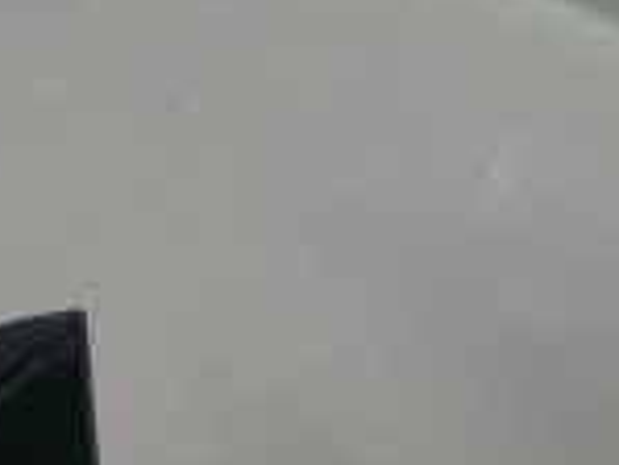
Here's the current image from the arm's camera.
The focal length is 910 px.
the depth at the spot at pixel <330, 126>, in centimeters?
20.2 centimeters
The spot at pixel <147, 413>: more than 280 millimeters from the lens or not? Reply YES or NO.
NO
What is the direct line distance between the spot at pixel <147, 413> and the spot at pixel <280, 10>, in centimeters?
11.8 centimeters
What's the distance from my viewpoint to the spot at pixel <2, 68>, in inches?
9.6 inches
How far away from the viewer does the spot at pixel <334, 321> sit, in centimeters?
16.5 centimeters
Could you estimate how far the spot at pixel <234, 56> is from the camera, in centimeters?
22.7 centimeters
